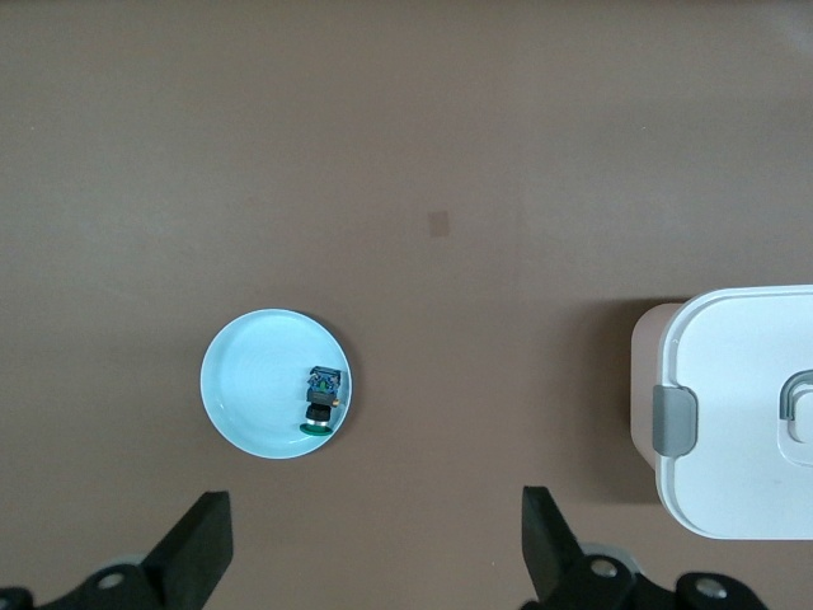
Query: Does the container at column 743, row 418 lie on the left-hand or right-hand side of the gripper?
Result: right
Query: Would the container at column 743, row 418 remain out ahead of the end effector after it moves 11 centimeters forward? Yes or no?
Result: yes
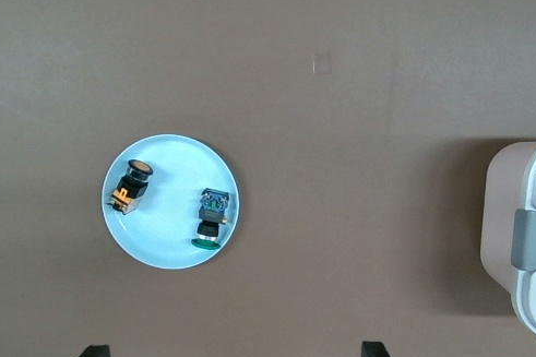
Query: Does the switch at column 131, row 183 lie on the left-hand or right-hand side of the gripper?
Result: left
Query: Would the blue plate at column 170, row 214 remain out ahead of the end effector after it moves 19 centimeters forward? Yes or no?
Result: yes
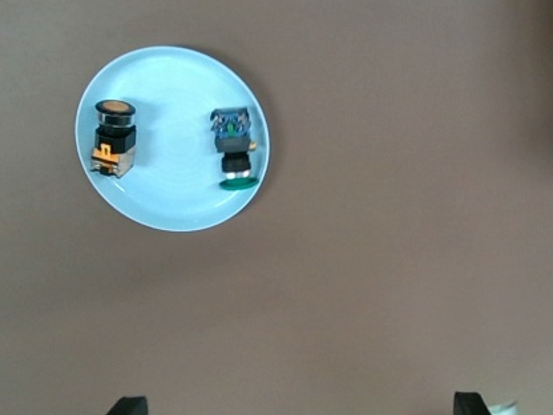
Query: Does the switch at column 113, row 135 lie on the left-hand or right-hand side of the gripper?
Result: left
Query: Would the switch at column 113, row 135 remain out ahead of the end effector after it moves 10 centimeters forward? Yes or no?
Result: yes
